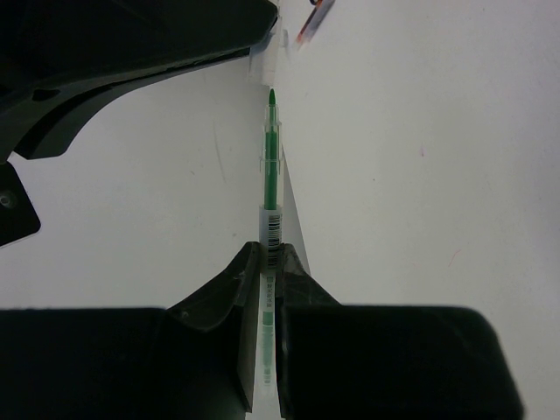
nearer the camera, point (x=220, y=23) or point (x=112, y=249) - point (x=220, y=23)
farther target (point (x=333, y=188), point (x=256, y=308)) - point (x=333, y=188)
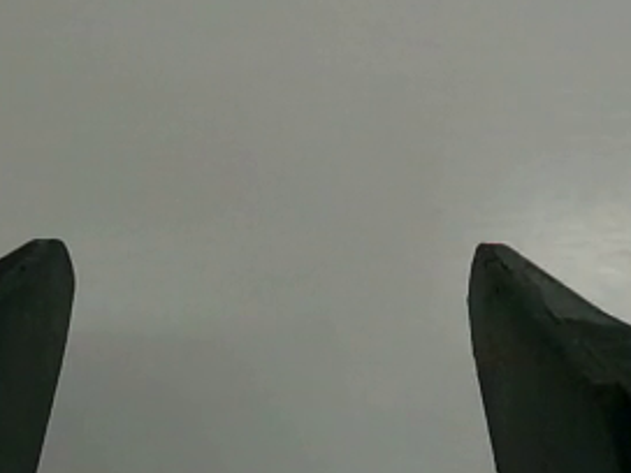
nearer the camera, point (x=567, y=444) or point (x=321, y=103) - point (x=567, y=444)
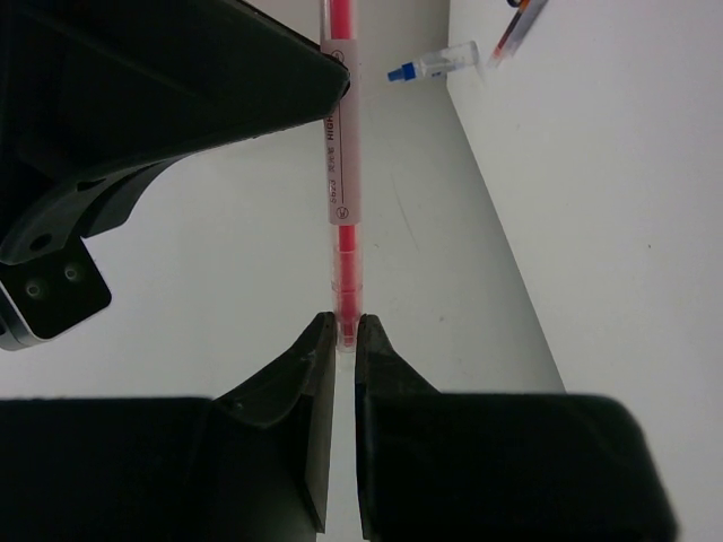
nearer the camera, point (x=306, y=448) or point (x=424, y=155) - point (x=306, y=448)
